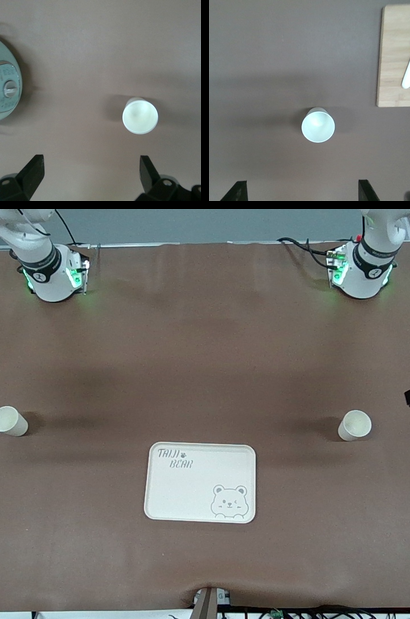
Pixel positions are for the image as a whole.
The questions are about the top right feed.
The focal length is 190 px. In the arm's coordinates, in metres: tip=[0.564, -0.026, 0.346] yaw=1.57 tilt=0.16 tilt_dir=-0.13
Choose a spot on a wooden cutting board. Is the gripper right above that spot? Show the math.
Wooden cutting board: at (392, 55)
Spot straight below the gripper: (312, 101)
Gap right in the image ≈ 0.197 m
Gap up in the image ≈ 0.114 m
Image right, in the arm's axes = (cos(yaw), sin(yaw)) = (cos(1.57), sin(1.57)) = (0.001, 1.000)
Image up, in the arm's axes = (-sin(yaw), cos(yaw)) = (-1.000, 0.001)
Move = gap right × image right + gap up × image up = 0.197 × (0.001, 1.000) + 0.114 × (-1.000, 0.001) = (-0.114, 0.197) m
New position = tip + move = (0.564, -0.026) + (-0.114, 0.197) = (0.450, 0.171) m
Length of the move = √((-0.114)² + 0.197²) = 0.228 m
Lined up (within 0.02 m)? 0.228 ≥ 0.02, so no
